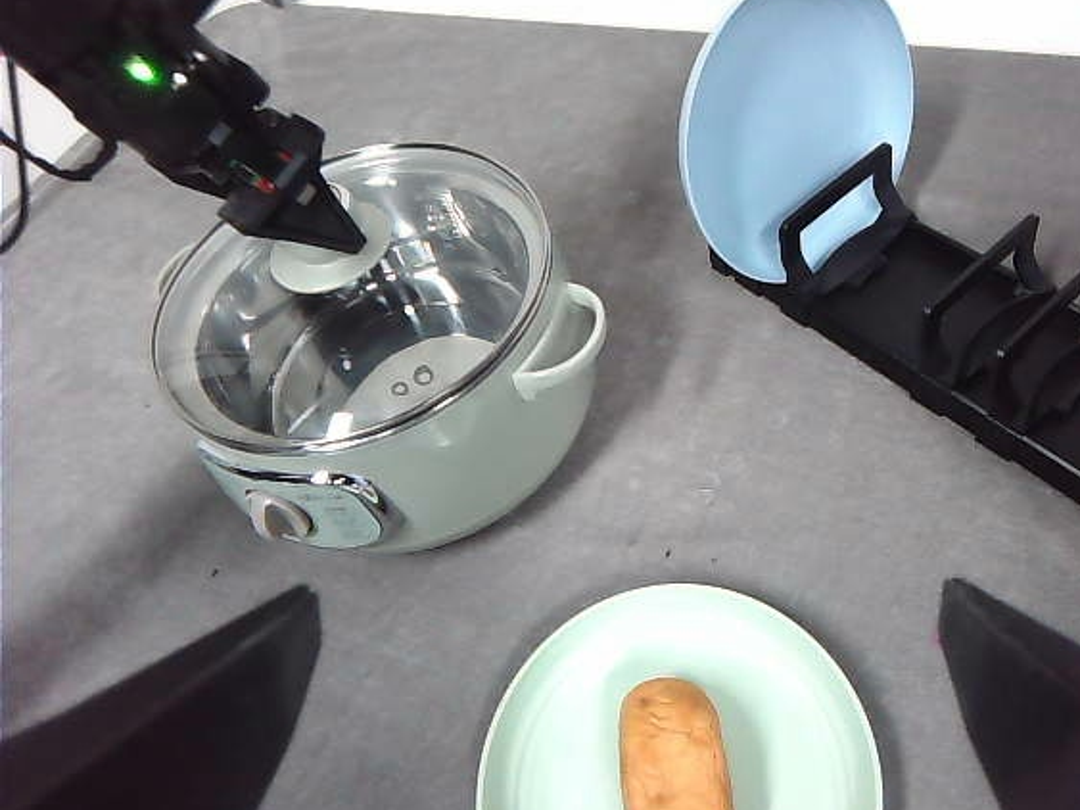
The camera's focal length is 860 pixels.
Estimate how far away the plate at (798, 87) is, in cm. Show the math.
Physical size ~ 19.0 cm
Edges: (690, 207), (894, 20)
Size in pixels = sqrt((894 - 690)**2 + (207 - 20)**2) = 277 px
Depth = focal length * physical size / size in pixels = 860 * 19.0 / 277 = 59.0 cm
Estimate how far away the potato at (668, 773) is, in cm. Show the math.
Physical size ~ 4.8 cm
Edges: (622, 779), (725, 767)
Size in pixels = sqrt((725 - 622)**2 + (779 - 767)**2) = 104 px
Depth = focal length * physical size / size in pixels = 860 * 4.8 / 104 = 39.7 cm
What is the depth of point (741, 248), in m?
0.587
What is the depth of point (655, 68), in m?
0.816
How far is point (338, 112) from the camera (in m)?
0.860
